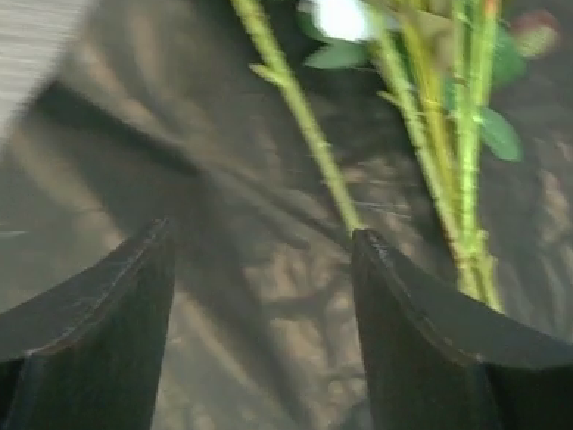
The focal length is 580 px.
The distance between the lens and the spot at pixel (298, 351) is 313 mm.
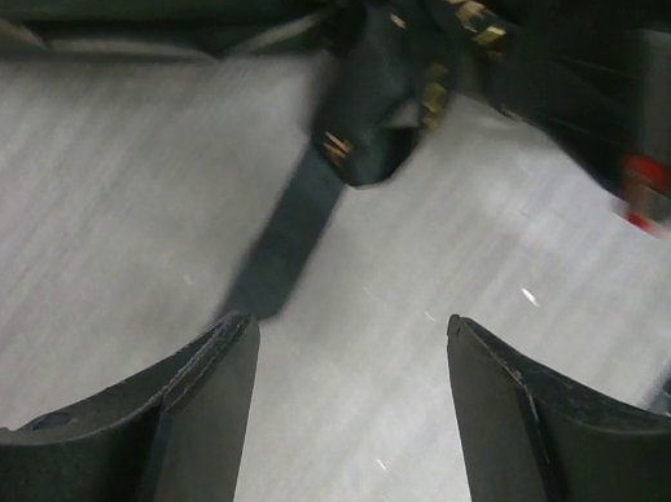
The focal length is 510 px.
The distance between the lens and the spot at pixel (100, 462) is 60 mm.
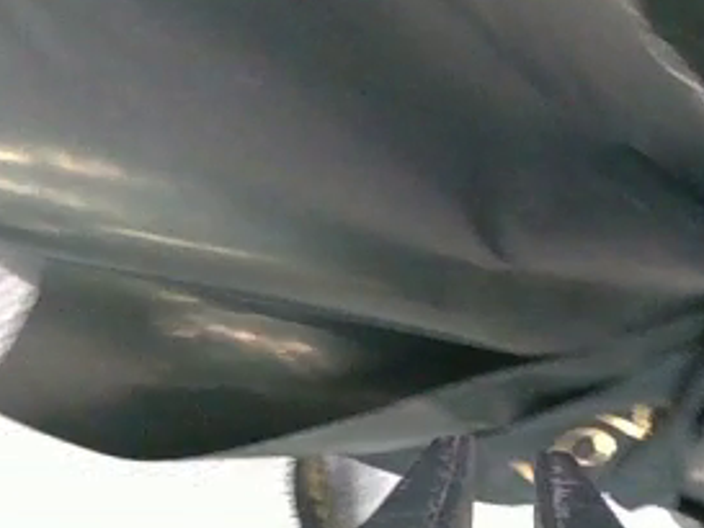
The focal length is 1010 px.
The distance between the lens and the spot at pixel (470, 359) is 170 mm.
